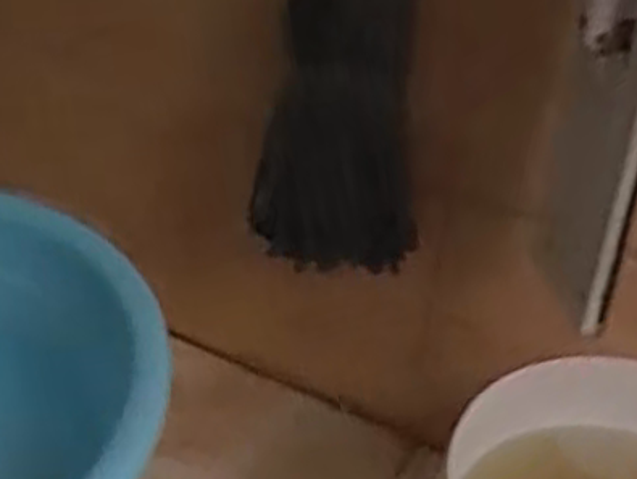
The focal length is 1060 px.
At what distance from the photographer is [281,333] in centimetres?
119.4

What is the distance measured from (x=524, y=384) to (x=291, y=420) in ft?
1.260

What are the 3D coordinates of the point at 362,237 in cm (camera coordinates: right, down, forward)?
(3.7, -0.1, 90.6)

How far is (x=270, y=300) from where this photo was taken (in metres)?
1.144

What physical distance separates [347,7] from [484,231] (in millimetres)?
337

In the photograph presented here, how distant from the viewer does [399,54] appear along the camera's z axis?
801 millimetres

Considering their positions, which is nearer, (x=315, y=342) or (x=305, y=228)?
(x=305, y=228)

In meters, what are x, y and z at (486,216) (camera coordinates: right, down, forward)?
(0.162, -0.022, 1.023)

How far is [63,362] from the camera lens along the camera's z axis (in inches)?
23.41

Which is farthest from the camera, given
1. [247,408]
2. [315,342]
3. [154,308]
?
[315,342]

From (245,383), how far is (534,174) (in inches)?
14.52

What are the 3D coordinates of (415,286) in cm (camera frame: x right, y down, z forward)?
(10.1, 4.9, 110.5)

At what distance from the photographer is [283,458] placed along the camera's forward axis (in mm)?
1032

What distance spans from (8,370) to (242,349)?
1.981 ft

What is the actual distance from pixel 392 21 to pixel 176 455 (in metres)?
0.468

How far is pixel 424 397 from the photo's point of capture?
122.3 centimetres

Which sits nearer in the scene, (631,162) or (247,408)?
(631,162)

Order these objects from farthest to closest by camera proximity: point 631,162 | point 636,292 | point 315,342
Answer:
1. point 315,342
2. point 636,292
3. point 631,162

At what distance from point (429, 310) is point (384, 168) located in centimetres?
29.7

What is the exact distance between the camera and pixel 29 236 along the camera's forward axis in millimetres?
600

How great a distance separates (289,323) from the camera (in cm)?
117.4

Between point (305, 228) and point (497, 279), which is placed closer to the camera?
point (305, 228)

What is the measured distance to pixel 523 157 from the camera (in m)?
0.974
